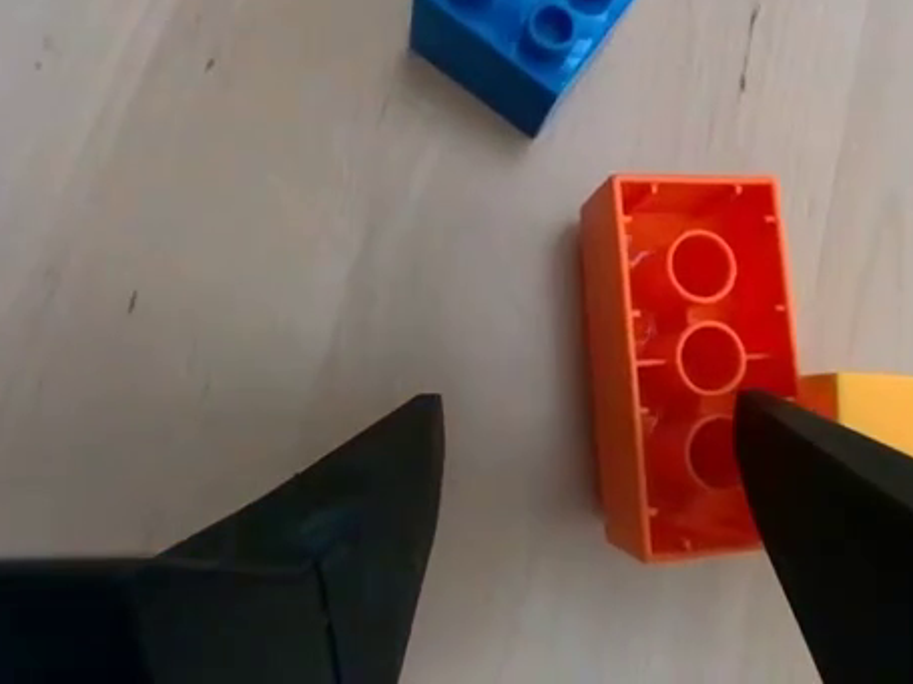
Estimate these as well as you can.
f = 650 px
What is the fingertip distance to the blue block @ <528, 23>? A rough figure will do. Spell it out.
three inches
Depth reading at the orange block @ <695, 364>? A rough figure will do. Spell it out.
four inches
